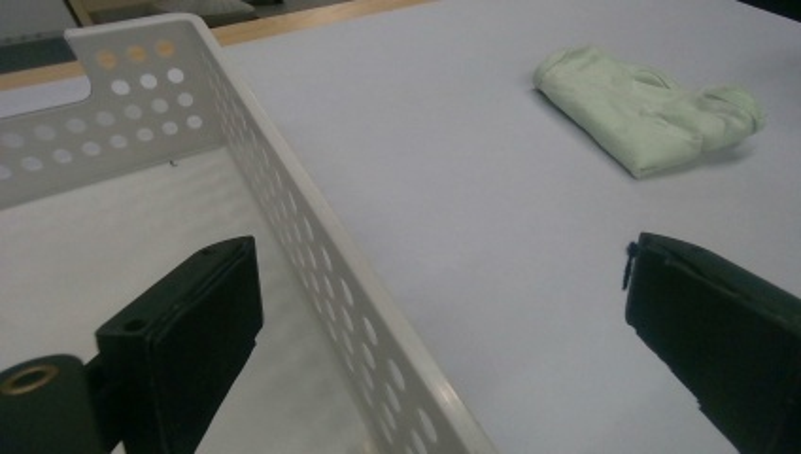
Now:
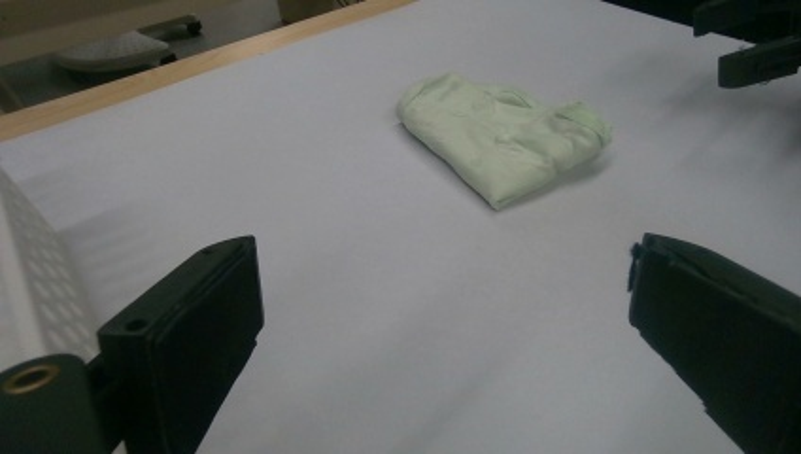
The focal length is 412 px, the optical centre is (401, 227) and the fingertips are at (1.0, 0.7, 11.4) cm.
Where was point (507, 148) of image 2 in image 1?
[652, 121]
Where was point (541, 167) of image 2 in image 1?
[689, 142]
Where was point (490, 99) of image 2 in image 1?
[628, 76]
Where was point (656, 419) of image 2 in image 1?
out of view
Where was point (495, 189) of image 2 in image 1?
[641, 157]
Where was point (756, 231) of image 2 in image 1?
out of view
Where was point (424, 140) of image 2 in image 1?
[561, 106]
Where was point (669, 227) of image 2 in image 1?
out of view
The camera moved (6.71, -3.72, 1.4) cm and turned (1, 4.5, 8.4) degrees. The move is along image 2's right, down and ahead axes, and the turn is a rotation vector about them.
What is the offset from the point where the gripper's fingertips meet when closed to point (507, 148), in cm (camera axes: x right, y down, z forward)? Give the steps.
Match in image 1: (652, 121)
Lens distortion: small
With the camera's turn undone = (652, 121) rotated by (-1, -4.5, -8.4) degrees = (592, 101)
Shift in x = 592 - 507 = 85 px
Pixels from centre = 592 - 401 = 191 px
Depth = (focal length * move right - pixels from centre * move ahead) / shift = (412 * 6.71 - 191 * 1.4) / 85 = (2764.52 - 267.4) / 85 = 2497.12 / 85 = 29.4 cm
Right of the camera = (x - centre x) * depth / focal length = (507 - 401) * 29.4 / 412 = 7.6 cm
Down from the camera = (y - centre y) * depth / focal length = (148 - 227) * 29.4 / 412 = -5.6 cm
From the fingertips = (right, down, depth) - fingertips = (7.6, -5.6, 29.4) - (1.0, 0.7, 11.4) = (6.6, -6.3, 18.0) cm
Between the fingers? no
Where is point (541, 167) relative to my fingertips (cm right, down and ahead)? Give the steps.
Match in image 1: (689, 142)
Lens distortion: small
With the camera's turn undone = (689, 142) rotated by (-1, -4.5, -8.4) degrees = (628, 117)
Shift in x = 628 - 541 = 87 px
Pixels from centre = 628 - 401 = 227 px
Depth = (focal length * move right - pixels from centre * move ahead) / shift = (412 * 6.71 - 227 * 1.4) / 87 = (2764.52 - 317.8) / 87 = 2446.72 / 87 = 28.1 cm
Right of the camera = (x - centre x) * depth / focal length = (541 - 401) * 28.1 / 412 = 9.5 cm
Down from the camera = (y - centre y) * depth / focal length = (167 - 227) * 28.1 / 412 = -4.1 cm
From the fingertips = (right, down, depth) - fingertips = (9.5, -4.1, 28.1) - (1.0, 0.7, 11.4) = (8.5, -4.8, 16.7) cm
Between the fingers? no
